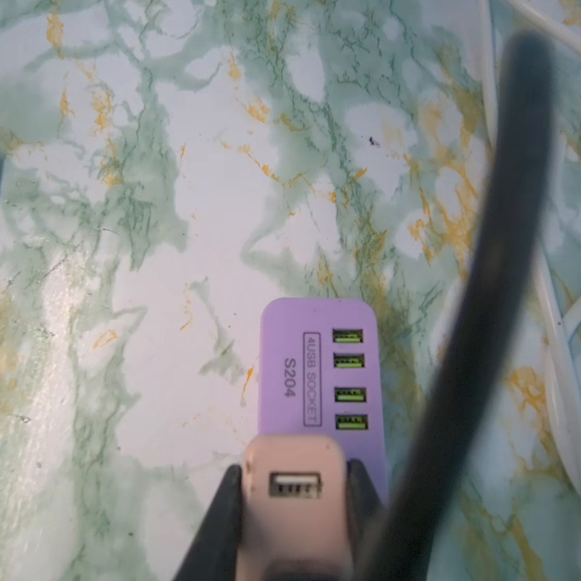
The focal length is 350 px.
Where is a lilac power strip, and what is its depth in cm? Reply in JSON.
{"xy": [319, 362], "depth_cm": 13.8}
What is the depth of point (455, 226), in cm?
19.7
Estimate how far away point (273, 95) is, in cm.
21.7
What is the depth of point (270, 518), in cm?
7.9
